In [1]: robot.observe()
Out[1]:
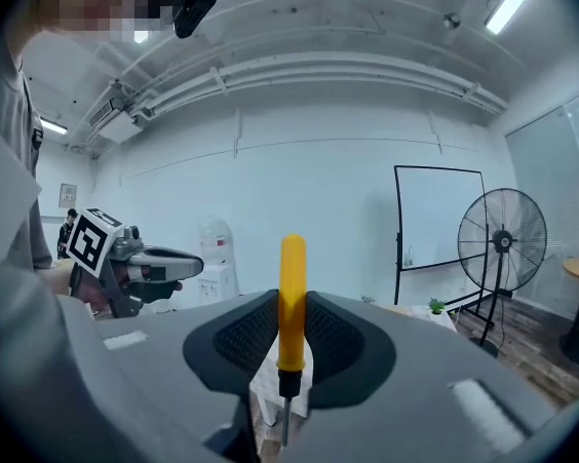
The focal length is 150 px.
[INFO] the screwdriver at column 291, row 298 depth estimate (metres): 0.10
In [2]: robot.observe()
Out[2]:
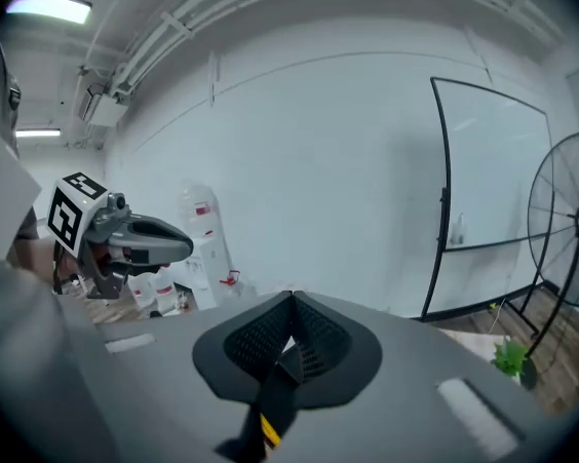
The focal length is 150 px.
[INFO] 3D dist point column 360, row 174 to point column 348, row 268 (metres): 0.64
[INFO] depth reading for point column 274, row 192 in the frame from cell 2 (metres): 1.03
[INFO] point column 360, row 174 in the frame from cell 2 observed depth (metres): 0.83
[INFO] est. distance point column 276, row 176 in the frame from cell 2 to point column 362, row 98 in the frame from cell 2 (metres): 0.74
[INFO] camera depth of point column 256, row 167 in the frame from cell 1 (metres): 1.40
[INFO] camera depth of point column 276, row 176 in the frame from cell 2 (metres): 0.99
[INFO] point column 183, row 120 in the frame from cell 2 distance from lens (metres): 1.08
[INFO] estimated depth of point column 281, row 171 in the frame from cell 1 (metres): 1.37
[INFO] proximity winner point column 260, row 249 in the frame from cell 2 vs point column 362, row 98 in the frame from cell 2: point column 362, row 98 in the frame from cell 2
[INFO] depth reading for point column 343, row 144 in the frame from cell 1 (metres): 1.28
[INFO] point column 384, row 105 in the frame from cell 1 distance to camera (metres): 1.18
